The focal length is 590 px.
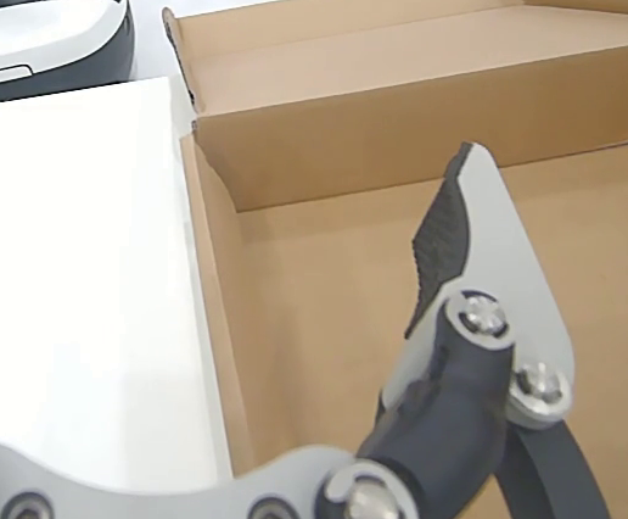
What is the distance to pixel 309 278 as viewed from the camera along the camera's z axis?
12.97 inches

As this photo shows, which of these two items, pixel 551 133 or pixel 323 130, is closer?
pixel 323 130

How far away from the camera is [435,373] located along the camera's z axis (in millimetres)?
90

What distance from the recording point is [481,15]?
0.50 meters

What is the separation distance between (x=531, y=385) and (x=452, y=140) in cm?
28.6

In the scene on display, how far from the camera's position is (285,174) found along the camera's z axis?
13.72 inches

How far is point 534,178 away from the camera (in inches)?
14.88

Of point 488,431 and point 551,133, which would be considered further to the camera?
point 551,133

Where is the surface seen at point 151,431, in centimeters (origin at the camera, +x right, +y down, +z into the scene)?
(-7.5, 8.0, 28.4)

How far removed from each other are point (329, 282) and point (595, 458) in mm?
128

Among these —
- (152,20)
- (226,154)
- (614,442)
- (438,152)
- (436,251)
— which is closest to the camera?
(436,251)

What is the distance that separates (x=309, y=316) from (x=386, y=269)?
0.05 metres

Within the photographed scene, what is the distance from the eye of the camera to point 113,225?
0.35 m

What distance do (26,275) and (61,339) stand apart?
0.164 ft

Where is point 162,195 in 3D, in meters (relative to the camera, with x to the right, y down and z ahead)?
(-0.094, -0.038, 0.367)

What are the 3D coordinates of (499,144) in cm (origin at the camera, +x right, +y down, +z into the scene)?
(10.7, -6.8, 37.1)

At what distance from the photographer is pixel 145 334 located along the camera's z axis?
1.023ft

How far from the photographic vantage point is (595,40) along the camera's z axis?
36.3 cm

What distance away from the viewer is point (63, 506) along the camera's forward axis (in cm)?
6.3

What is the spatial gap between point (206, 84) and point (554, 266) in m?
0.23

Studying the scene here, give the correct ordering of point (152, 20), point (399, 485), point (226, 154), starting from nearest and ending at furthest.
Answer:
1. point (399, 485)
2. point (226, 154)
3. point (152, 20)

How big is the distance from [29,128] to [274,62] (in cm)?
19.1
